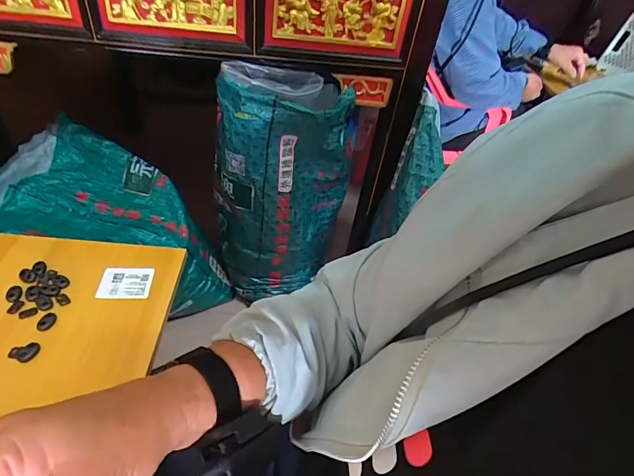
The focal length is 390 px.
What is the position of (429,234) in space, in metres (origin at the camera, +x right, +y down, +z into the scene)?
(0.062, -0.002, 0.223)

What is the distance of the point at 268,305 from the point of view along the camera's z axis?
32.0 centimetres

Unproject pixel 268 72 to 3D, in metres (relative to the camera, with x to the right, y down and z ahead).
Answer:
(-0.091, -0.304, 0.718)

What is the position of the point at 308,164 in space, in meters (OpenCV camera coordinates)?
(-0.018, -0.153, 0.816)

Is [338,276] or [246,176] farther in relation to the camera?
[246,176]

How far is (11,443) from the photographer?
0.570ft

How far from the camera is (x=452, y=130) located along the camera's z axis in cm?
115.0

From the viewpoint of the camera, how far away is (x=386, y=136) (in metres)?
0.830

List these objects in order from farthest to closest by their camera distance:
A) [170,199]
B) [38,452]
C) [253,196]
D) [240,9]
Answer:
[170,199]
[253,196]
[240,9]
[38,452]

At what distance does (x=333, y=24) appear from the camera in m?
0.664

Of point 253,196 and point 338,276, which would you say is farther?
point 253,196

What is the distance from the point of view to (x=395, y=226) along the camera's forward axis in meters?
0.838

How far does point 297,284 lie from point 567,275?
3.003 ft

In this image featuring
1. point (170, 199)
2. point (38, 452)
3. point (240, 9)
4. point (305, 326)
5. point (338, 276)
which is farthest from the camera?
point (170, 199)

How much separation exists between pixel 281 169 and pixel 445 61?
0.472m

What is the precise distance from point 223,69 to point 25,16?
347 millimetres

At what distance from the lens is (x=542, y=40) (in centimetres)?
119.4

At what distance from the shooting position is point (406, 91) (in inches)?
29.51

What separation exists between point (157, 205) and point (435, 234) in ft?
2.760

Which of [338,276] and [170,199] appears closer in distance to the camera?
[338,276]

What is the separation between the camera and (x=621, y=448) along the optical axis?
0.147 metres

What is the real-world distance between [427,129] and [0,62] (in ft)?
2.617

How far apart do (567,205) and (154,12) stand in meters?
0.733
